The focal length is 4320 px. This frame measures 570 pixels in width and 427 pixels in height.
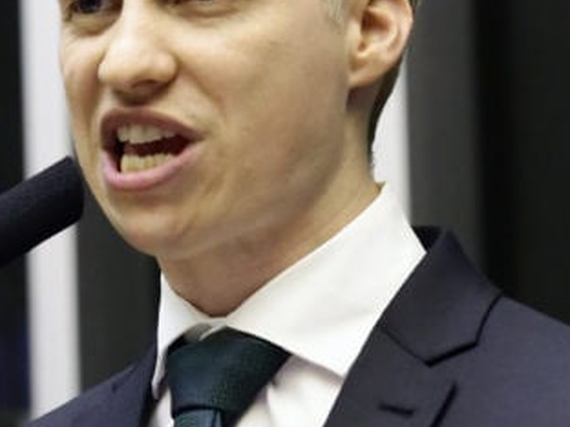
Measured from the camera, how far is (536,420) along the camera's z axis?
2.91 meters

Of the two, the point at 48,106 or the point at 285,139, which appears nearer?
the point at 285,139

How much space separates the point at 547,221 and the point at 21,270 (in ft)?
3.13

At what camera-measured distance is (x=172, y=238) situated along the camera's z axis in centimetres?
310

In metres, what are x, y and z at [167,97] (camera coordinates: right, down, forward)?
(-0.08, -0.08, 3.07)

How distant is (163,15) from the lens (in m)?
3.12

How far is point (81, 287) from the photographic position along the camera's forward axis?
744 centimetres

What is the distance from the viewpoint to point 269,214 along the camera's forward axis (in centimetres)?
314

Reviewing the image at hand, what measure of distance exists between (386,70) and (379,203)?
0.33 ft

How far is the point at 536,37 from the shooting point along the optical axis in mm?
7281

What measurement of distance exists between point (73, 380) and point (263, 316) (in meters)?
4.31

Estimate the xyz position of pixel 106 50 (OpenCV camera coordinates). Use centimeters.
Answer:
(-13, -12, 313)

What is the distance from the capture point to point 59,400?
24.5 feet

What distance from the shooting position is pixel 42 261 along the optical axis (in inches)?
293

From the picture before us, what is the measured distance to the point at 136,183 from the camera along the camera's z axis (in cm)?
309

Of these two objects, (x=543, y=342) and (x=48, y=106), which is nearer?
(x=543, y=342)

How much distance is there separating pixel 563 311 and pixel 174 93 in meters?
4.22

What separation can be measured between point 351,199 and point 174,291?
166 millimetres

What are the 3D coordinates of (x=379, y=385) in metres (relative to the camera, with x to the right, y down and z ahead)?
(0.07, 0.12, 3.08)

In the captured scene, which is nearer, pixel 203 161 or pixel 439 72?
pixel 203 161

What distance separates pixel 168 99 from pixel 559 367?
0.34 m
